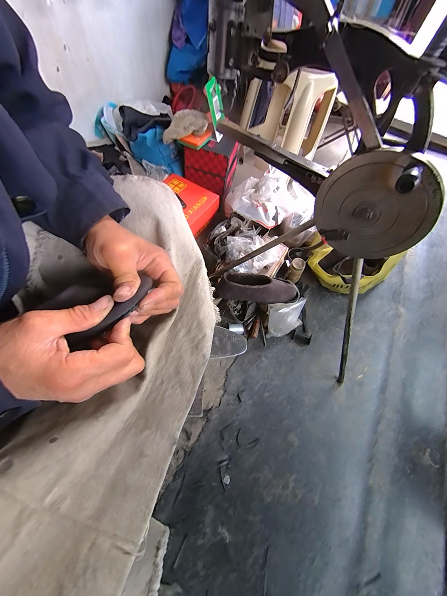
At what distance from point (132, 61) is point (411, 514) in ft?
4.986

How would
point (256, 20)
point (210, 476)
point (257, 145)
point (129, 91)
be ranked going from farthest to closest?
point (129, 91)
point (210, 476)
point (257, 145)
point (256, 20)

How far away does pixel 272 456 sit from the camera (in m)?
0.532

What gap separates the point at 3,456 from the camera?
17.0 cm

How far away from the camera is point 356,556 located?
0.436 metres

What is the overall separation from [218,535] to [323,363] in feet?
1.581

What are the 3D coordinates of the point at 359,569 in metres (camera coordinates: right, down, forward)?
(0.274, 0.547, 0.428)

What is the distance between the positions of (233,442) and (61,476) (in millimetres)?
448

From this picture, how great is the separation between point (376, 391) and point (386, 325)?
0.759 ft

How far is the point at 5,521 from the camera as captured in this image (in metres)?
0.150

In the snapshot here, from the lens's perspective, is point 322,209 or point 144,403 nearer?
point 144,403

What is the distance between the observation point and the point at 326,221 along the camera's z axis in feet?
1.266

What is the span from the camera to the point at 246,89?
30.58 inches

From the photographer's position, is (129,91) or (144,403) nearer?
(144,403)

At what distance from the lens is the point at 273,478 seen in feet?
1.661

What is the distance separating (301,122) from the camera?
79.2cm

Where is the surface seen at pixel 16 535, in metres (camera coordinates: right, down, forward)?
(-0.146, 0.167, 0.149)

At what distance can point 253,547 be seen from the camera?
444mm

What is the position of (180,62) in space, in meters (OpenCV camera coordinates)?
(-0.160, -0.880, 0.795)

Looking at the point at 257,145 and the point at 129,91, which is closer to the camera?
the point at 257,145

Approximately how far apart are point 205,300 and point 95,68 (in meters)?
0.869

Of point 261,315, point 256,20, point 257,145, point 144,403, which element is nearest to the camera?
point 144,403

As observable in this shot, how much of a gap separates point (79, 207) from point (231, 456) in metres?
0.593
